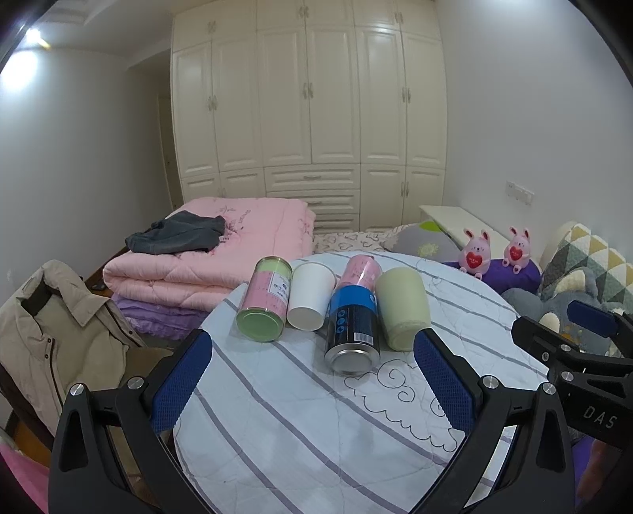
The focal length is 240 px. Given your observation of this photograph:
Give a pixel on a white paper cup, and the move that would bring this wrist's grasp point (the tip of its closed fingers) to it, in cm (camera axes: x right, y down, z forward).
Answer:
(310, 296), offset (-0.1, 1.5, 20.6)

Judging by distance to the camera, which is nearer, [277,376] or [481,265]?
[277,376]

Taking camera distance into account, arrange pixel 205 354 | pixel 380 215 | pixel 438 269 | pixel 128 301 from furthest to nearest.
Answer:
pixel 380 215
pixel 128 301
pixel 438 269
pixel 205 354

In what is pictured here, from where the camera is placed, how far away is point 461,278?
0.429m

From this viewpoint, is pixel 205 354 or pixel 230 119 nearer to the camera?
pixel 205 354

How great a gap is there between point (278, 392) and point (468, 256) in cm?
70.5

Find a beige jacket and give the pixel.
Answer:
[46, 341]

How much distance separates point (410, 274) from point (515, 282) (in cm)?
66.6

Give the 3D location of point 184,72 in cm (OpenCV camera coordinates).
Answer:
(-110.8, -164.1, 143.8)

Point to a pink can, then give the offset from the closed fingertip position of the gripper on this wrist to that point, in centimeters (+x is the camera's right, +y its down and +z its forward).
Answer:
(360, 270), offset (7.7, -2.0, 24.7)

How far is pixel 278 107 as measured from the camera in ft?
5.440

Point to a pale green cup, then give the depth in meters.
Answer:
(401, 308), 0.298 meters

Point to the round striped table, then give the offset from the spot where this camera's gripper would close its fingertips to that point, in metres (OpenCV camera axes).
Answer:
(300, 427), offset (-0.011, 0.141, 0.083)

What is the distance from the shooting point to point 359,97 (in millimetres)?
1607

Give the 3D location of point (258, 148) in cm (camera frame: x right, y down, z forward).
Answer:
(-42.8, -91.4, 182.1)

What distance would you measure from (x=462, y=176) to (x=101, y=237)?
3.587m

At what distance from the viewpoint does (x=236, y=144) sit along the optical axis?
1799mm

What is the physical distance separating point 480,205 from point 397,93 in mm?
1109

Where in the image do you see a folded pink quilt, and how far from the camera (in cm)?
(222, 254), 92.2 cm

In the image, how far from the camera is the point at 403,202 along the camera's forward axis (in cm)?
201.6

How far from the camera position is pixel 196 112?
64.39 inches

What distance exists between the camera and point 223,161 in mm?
1862

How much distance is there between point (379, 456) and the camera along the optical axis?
0.176 metres
